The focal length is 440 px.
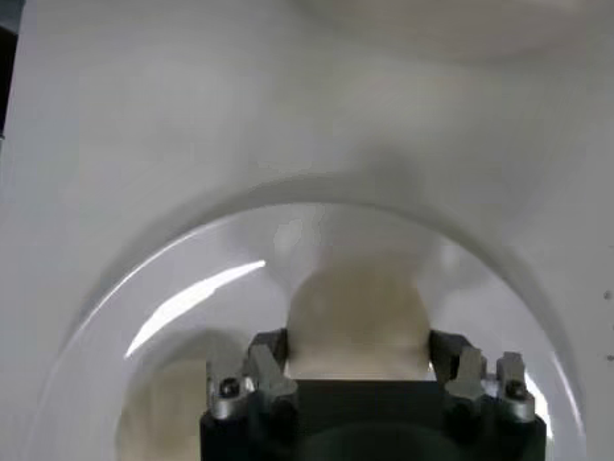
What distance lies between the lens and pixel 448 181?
0.277 m

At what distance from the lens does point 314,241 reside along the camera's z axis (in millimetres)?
261

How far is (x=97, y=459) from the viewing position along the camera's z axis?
0.264 m

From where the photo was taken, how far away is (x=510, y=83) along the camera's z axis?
0.922ft

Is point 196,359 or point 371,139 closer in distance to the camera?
point 196,359

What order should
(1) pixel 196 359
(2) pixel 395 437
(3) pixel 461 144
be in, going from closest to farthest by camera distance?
(2) pixel 395 437 < (1) pixel 196 359 < (3) pixel 461 144

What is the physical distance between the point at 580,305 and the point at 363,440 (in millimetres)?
208

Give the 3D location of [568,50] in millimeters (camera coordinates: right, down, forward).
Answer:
(175, -120, 281)

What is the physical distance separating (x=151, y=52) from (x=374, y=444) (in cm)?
27.6

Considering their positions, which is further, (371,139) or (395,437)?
(371,139)

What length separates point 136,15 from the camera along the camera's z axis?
300 millimetres

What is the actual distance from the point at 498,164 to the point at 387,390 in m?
0.181

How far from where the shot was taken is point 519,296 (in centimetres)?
26.7

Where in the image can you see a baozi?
[353,316]

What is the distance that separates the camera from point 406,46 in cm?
28.7

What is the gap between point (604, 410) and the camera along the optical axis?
0.847ft

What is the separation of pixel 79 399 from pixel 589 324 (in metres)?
0.313

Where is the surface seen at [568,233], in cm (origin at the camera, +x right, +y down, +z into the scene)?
(16.9, 0.2, 27.0)
